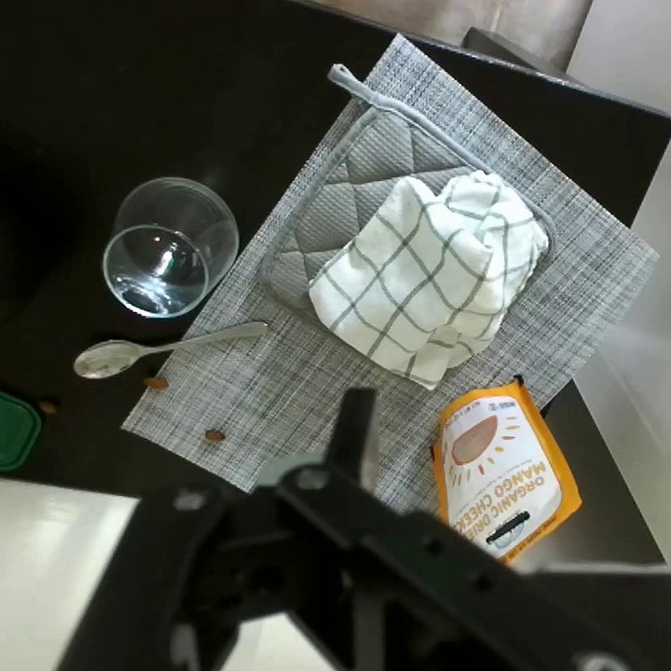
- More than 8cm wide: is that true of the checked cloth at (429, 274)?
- yep
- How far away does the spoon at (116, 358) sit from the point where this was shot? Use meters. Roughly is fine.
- approximately 0.61m
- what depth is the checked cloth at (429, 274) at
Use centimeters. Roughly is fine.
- approximately 53cm
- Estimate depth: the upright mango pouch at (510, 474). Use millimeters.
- approximately 580mm
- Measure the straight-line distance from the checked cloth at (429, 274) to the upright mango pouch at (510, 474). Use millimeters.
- approximately 187mm
